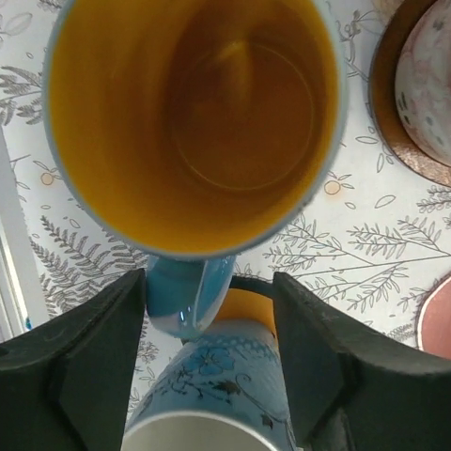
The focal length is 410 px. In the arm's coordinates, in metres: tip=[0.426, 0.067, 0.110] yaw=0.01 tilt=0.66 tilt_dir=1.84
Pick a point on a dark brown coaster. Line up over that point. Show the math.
Dark brown coaster: at (439, 173)
Where the gripper would land: (207, 280)
Error right in the image ≈ 0.103 m
Error up in the image ≈ 0.034 m
Image right, in the arm's axes = (cos(yaw), sin(yaw)) = (cos(0.01), sin(0.01)) = (1.000, 0.010)
Image up, in the arm's axes = (-sin(yaw), cos(yaw)) = (-0.010, 1.000)
Move = error right * image right + error up * image up = 0.103 * (1.000, 0.010) + 0.034 * (-0.010, 1.000) = (0.103, 0.035) m
New position = tip + move = (0.426, 0.067) + (0.103, 0.035) = (0.529, 0.102) m
Distance to move = sqrt(0.103^2 + 0.035^2) = 0.109 m
Lined up already (within 0.02 m)? 0.109 >= 0.02, so no
